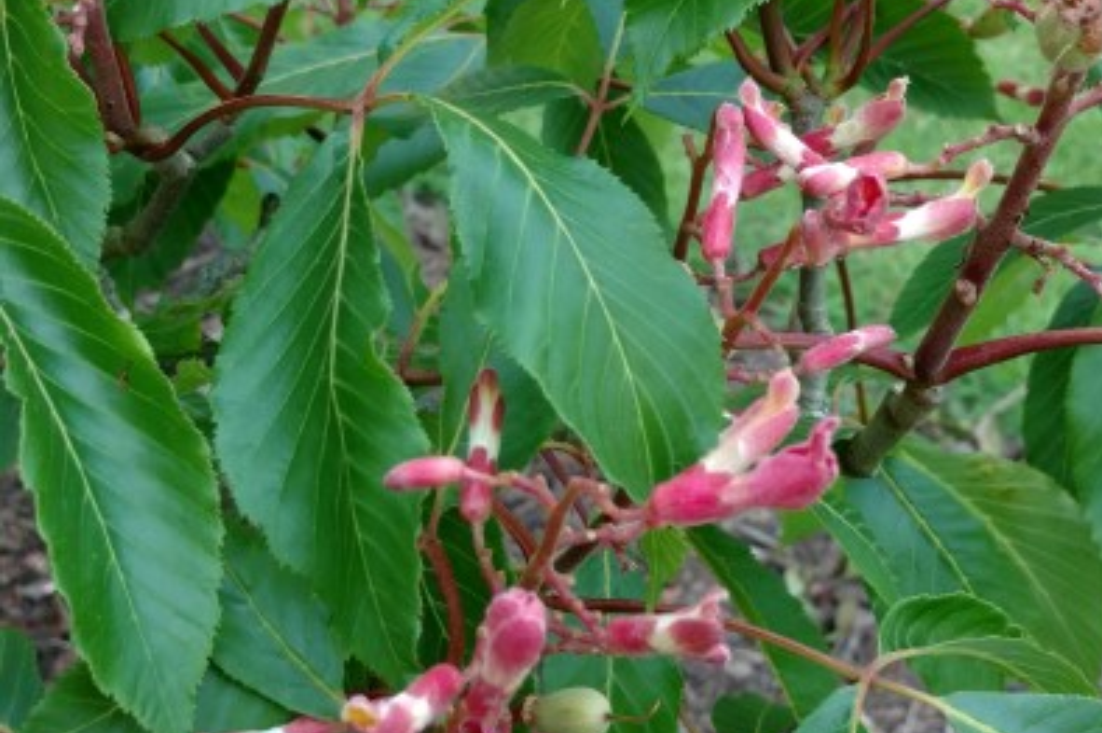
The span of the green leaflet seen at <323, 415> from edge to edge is 4.2cm.
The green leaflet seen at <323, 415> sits 67.4cm from the camera.
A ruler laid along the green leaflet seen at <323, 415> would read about 11.4cm.
